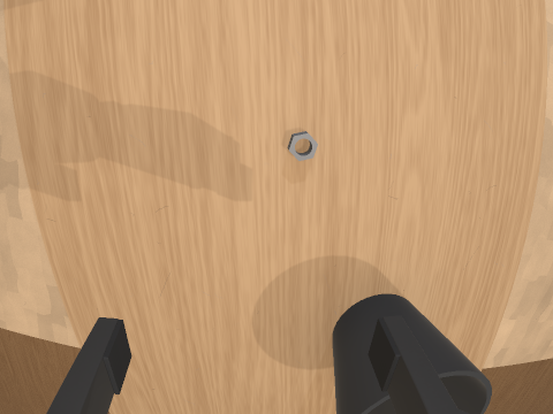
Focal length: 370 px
> Is my end effector aligned on the surface at [262, 276] inside 2 centimeters? (yes/no)
No
> Is the nut at [308, 152] leftward or rightward of the gripper?
Right
> What's the lateral misalignment of the cup at [360, 372] relative to the jaws?
5.6 centimeters right
> how much to nudge the hand left or right for the surface at [512, 96]
15.8 centimeters right
